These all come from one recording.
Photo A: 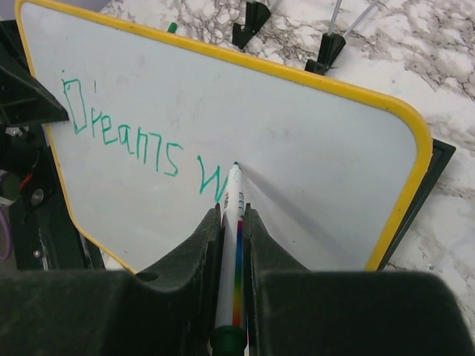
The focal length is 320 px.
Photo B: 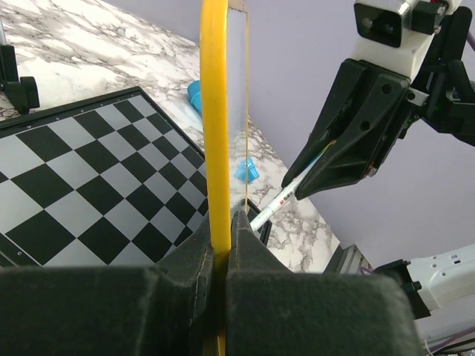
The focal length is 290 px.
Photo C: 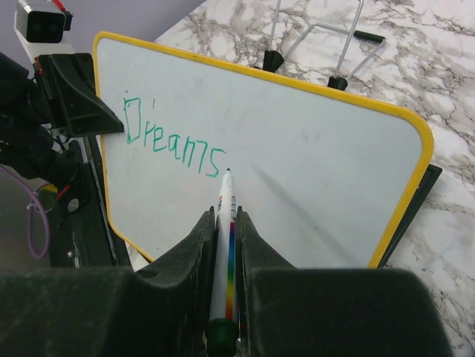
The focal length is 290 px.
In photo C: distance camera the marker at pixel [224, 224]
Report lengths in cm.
13.5
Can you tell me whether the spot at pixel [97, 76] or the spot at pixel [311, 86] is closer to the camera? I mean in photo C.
spot at pixel [311, 86]
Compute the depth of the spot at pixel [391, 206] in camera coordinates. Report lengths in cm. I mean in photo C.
19.4
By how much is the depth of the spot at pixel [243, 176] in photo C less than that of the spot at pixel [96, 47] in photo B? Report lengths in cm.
21.8
